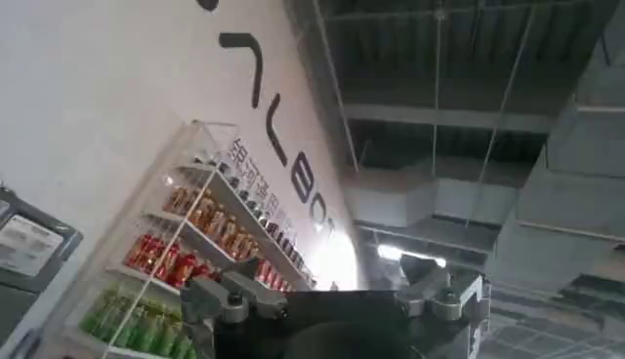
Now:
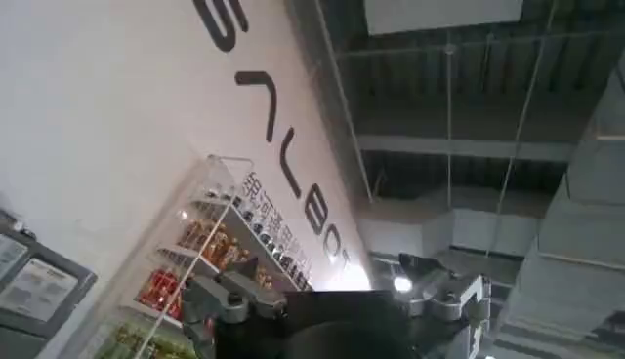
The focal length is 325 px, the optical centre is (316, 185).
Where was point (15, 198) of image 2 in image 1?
out of view
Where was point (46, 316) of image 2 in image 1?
[33, 272]
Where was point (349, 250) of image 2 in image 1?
[334, 218]
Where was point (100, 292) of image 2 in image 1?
[87, 253]
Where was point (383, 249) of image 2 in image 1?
[367, 217]
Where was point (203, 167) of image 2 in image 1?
[188, 132]
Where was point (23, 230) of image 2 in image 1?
[3, 188]
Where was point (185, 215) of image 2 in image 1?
[170, 180]
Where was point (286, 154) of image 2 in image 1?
[272, 122]
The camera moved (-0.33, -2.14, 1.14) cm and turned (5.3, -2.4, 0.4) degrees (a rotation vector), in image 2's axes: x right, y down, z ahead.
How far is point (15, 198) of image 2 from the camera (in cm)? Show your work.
Same point in image 1: out of view, so can't triangulate
Estimated depth ~ 124.0 cm
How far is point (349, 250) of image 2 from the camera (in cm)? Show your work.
Same point in image 1: (334, 218)
Lens distortion: small
Without the rotation = (334, 218) rotated by (-5.3, 2.4, -0.4) degrees = (348, 249)
Shift in x = 348 - 349 = -1 px, too small to triangulate
Estimated depth ~ 481.7 cm
